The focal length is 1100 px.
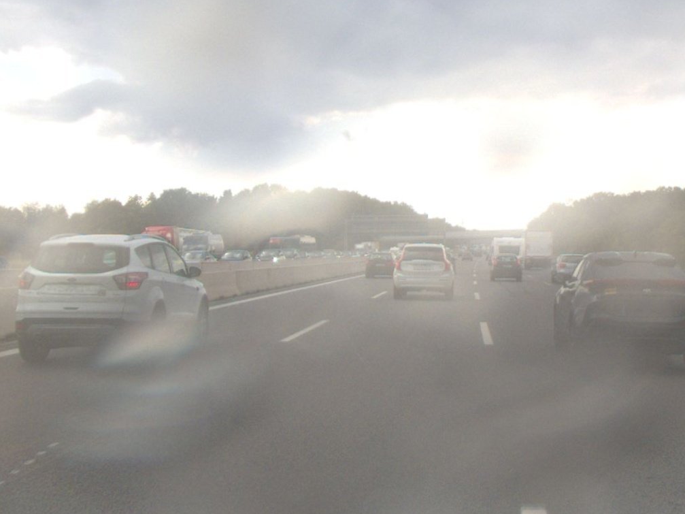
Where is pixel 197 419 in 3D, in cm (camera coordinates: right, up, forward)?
(-132, -141, 1030)

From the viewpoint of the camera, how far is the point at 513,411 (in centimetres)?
1058

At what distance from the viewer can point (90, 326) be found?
1301 centimetres

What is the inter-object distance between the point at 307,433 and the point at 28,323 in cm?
481

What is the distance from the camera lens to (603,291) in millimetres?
12917

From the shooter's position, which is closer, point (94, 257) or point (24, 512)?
point (24, 512)

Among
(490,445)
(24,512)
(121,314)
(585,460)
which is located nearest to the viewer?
(24,512)

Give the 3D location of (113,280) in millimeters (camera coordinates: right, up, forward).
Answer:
(-2730, -259, 13544)

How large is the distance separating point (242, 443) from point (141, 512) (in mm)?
2443

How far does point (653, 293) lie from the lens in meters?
12.8

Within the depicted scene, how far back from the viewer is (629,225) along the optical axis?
42.0 ft

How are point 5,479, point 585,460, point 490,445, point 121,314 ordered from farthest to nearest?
point 121,314 > point 490,445 > point 585,460 > point 5,479

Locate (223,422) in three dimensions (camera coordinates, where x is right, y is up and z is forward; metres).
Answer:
(-1.07, -1.43, 10.14)

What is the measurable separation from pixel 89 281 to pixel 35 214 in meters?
0.95

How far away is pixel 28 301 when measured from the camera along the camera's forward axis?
13.1 metres

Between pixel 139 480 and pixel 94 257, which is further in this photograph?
pixel 94 257

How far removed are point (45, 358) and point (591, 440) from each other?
263 inches

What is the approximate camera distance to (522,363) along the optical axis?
15.6 meters

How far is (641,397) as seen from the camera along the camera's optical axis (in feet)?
39.1

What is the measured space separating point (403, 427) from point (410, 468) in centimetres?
184

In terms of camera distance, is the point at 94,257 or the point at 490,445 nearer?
the point at 490,445

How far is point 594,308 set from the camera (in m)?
12.9

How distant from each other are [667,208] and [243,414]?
5734mm
